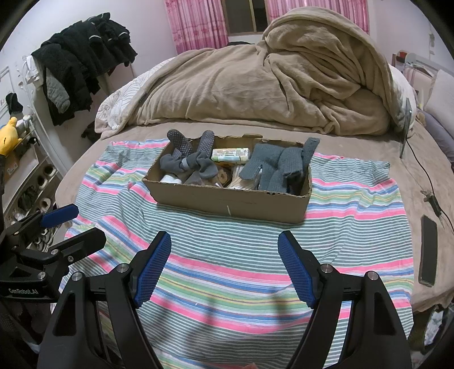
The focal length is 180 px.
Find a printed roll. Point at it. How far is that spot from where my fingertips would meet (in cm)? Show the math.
Where the fingertips would meet: pixel (225, 234), depth: about 12.9 cm
Printed roll: pixel (231, 154), depth: about 28.4 cm
Forward = object depth - fingertip depth = 28.4 - 12.9 = 15.5 cm
Right of the fingertips: about 1.1 cm
Down from the fingertips: about -8.8 cm
Distance = sqrt(forward^2 + right^2 + down^2) = sqrt(15.5^2 + 1.1^2 + (-8.8)^2) = 17.9 cm
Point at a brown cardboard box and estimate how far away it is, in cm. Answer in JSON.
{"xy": [227, 203], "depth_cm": 24.5}
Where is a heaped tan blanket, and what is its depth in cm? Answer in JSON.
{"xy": [283, 85], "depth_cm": 41.5}
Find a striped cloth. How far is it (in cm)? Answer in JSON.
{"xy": [354, 215], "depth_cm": 22.0}
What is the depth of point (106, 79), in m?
1.170
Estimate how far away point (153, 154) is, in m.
0.432
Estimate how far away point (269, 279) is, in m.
0.208
